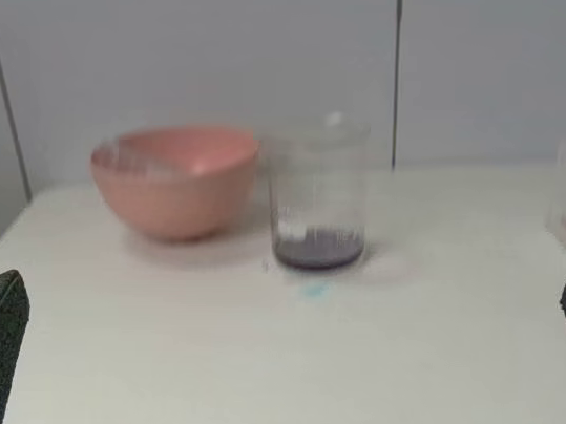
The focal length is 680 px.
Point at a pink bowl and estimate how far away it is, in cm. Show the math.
Location: (175, 198)
Edge pixels: (97, 183), (252, 183)
Size in the image = 252 - 97 = 155 px
Real size: about 12.9 cm
Depth = focal length * real size / size in the image = 680 * 12.9 / 155 = 56.6 cm
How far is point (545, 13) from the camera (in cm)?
64.8
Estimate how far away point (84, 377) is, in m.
0.438
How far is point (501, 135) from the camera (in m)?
0.714
